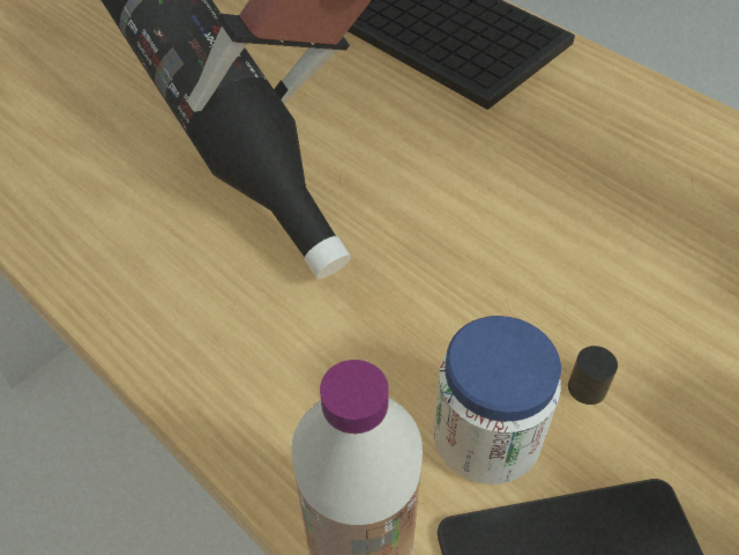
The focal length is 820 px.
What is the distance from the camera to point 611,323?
598 mm

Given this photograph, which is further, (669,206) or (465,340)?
(669,206)

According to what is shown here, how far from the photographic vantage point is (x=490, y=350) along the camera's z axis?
47.1 centimetres

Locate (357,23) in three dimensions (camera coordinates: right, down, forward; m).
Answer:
(-0.012, -0.249, 0.804)

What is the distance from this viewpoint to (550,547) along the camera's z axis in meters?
0.489

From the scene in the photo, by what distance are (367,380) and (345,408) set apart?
0.017 m

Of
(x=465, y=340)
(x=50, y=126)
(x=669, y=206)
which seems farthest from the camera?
(x=50, y=126)

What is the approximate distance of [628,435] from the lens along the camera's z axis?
543 mm

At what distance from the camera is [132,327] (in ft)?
1.961

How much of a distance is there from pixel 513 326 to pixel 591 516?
0.417 ft

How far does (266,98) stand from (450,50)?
0.785 feet

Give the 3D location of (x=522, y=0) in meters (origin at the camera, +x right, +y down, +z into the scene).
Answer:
(0.373, -0.676, 2.024)

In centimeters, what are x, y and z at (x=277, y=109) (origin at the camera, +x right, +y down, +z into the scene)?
(-6.8, -12.5, 60.5)

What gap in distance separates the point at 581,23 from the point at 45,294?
1655 mm

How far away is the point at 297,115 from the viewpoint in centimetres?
74.3

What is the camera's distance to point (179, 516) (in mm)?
1214

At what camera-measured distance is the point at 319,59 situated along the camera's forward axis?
630 mm

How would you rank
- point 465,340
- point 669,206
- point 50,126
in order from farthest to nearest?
point 50,126, point 669,206, point 465,340

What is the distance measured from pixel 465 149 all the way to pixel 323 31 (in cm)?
18.1

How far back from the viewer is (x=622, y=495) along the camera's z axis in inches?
20.04

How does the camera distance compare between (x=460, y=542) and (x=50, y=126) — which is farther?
(x=50, y=126)

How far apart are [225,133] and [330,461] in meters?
0.302
